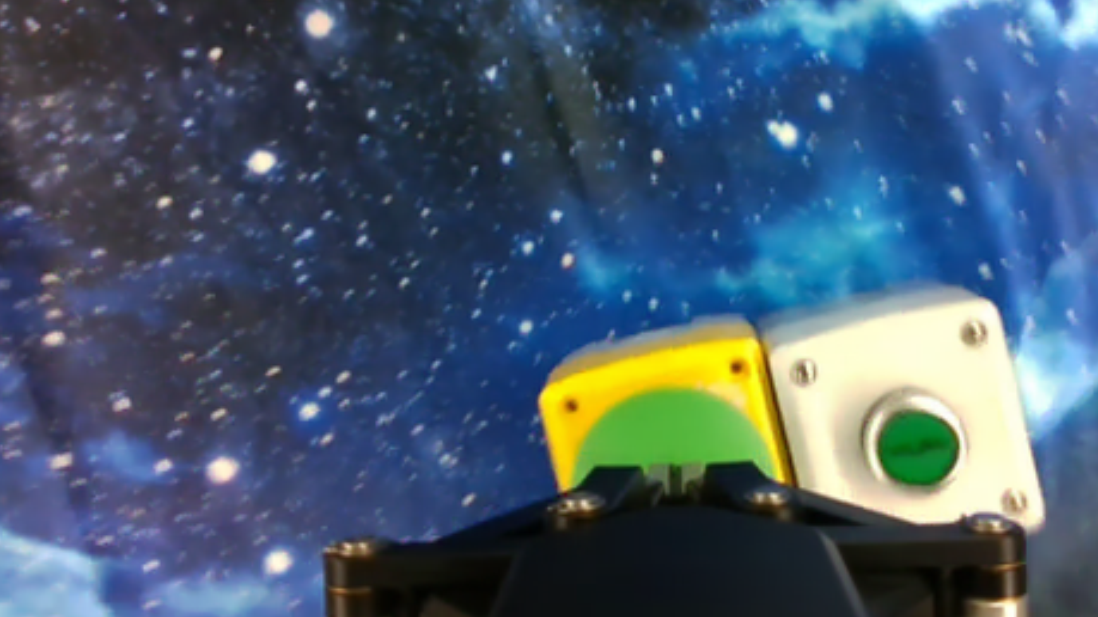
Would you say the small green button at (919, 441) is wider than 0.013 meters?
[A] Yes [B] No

A

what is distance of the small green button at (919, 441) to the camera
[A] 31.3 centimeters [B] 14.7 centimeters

A

